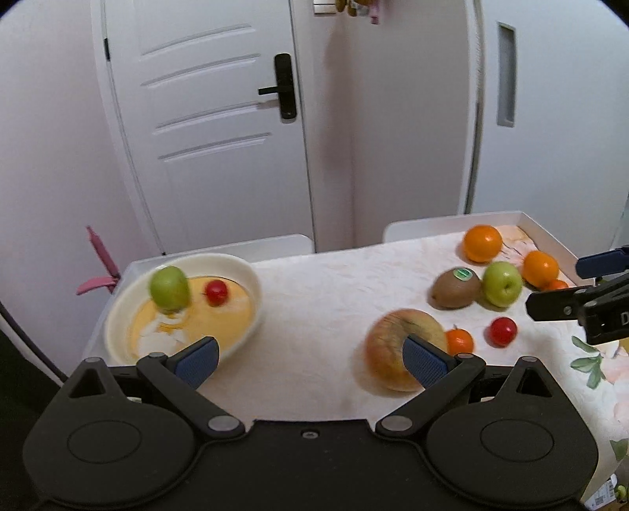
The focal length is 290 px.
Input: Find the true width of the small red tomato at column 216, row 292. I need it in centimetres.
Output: Roughly 2.9 centimetres.
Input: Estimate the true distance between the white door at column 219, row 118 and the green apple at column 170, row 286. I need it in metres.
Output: I get 0.975 metres.
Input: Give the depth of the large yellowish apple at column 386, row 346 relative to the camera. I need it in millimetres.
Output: Depth: 219 millimetres.
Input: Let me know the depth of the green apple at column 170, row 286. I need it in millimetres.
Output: Looks like 319 millimetres.
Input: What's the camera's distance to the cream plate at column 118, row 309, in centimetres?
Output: 31.4 centimetres or so.
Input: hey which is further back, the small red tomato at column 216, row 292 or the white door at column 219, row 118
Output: The white door is deeper.
